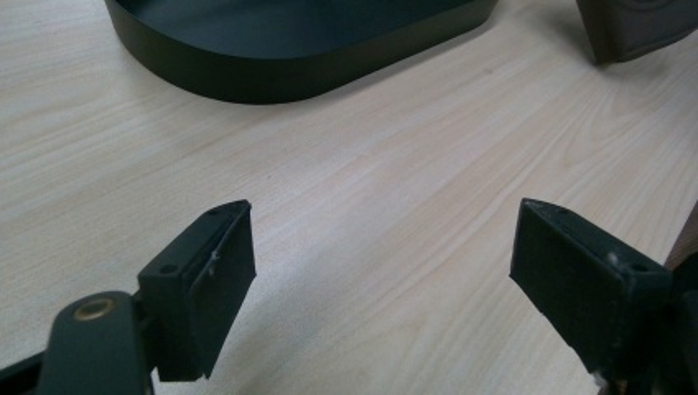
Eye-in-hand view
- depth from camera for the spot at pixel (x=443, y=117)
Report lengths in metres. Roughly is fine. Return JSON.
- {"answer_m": 0.21}
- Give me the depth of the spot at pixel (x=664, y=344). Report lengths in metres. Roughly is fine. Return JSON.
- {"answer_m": 0.06}
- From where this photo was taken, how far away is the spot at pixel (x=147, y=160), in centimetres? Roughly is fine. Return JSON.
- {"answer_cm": 16}
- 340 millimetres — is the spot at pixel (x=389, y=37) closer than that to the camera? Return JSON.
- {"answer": true}
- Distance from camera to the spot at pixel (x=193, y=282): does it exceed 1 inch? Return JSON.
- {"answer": true}
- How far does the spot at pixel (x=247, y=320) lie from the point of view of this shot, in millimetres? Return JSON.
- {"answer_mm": 133}
